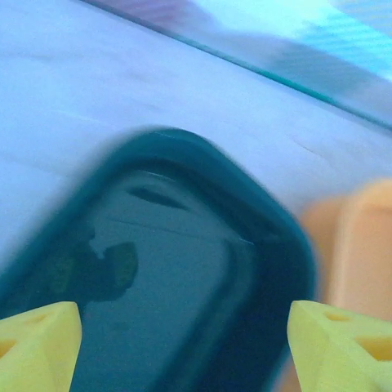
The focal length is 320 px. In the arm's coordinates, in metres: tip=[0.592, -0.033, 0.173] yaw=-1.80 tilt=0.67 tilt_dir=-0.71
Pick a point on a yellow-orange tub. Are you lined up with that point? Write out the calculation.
Yellow-orange tub: pixel (382, 245)
Spot straight below the gripper: (113, 271)
Error right in the image ≈ 0.250 m
Error up in the image ≈ 0.015 m
Image right, in the arm's axes = (cos(yaw), sin(yaw)) = (cos(-1.80), sin(-1.80)) = (-0.227, -0.974)
Image up, in the arm's axes = (-sin(yaw), cos(yaw)) = (0.974, -0.227)
Move = error right × image right + error up × image up = 0.250 × (-0.227, -0.974) + 0.015 × (0.974, -0.227) = (-0.042, -0.247) m
Target = tip + move = (0.592, -0.033) + (-0.042, -0.247) = (0.550, -0.280) m
Distance to move = √((-0.042)² + (-0.247)²) = 0.251 m
Lined up (within 0.02 m)? 0.251 ≥ 0.02, so no
